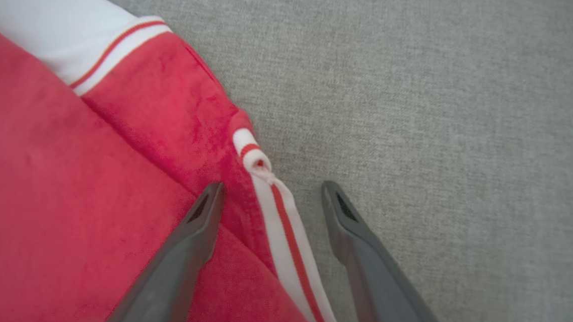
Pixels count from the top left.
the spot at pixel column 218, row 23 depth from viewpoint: 12.2 centimeters
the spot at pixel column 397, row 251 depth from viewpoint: 9.6 centimeters
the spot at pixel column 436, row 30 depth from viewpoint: 11.9 centimeters
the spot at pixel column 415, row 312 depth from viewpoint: 5.6 centimeters
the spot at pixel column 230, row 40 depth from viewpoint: 12.0 centimeters
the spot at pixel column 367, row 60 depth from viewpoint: 11.6 centimeters
